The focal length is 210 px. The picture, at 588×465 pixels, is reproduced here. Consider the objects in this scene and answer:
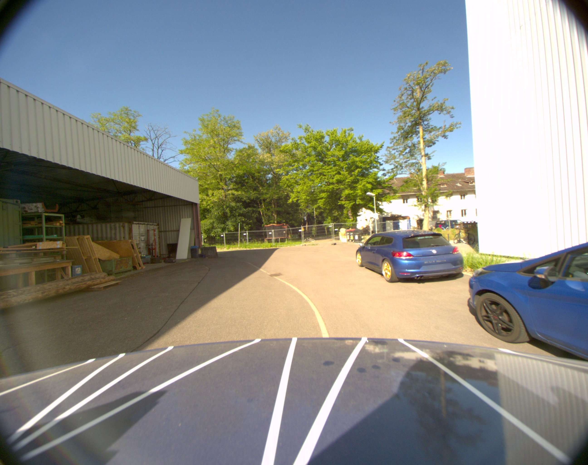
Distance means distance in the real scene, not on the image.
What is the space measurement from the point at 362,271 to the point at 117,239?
46.3 feet

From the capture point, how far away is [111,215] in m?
13.8

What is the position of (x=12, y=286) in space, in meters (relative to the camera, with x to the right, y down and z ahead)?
(-8.95, 1.62, 6.54)

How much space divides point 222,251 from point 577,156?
2345 centimetres

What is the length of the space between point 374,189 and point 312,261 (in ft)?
51.2

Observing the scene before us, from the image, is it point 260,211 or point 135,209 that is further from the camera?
point 260,211

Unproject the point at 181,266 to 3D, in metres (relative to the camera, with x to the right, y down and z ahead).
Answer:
(-6.35, 1.75, 11.51)

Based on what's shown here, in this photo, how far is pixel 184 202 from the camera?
15010 mm

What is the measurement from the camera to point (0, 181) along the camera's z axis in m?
10.3

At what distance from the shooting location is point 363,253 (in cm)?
741

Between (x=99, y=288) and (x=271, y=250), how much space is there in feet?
42.8

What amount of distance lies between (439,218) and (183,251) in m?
44.0

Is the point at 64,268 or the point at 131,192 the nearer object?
the point at 64,268

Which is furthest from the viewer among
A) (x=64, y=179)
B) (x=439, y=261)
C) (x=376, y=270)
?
(x=64, y=179)

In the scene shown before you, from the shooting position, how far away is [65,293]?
209 inches

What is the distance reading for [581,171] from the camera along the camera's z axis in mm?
5109

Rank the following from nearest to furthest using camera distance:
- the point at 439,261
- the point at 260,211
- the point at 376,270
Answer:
the point at 439,261 < the point at 376,270 < the point at 260,211

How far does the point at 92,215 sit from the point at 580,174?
21384mm

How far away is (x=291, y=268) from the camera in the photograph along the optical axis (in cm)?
923

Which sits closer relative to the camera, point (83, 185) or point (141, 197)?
point (83, 185)

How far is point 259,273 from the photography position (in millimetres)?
9192

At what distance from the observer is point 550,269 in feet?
6.64

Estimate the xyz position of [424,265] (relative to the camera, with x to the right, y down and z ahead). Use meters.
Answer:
(3.02, 0.71, 4.83)
